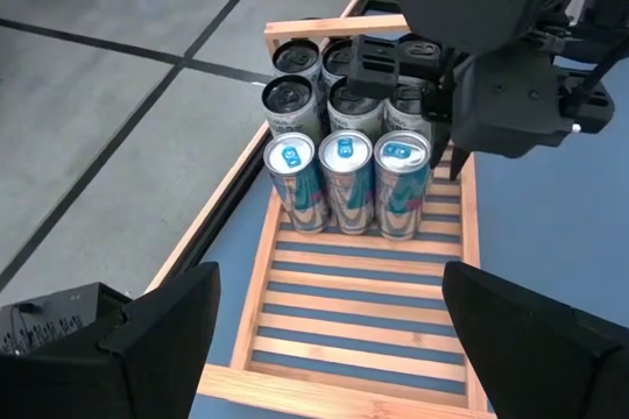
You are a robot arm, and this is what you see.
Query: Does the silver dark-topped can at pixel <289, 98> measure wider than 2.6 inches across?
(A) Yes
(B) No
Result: (B) No
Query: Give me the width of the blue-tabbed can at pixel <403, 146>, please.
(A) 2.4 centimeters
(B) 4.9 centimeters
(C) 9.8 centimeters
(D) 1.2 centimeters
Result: (B) 4.9 centimeters
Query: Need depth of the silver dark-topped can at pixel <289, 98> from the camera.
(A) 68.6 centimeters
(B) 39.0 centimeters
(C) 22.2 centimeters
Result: (B) 39.0 centimeters
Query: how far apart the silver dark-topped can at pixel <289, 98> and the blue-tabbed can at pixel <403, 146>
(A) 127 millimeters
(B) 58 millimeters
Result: (A) 127 millimeters
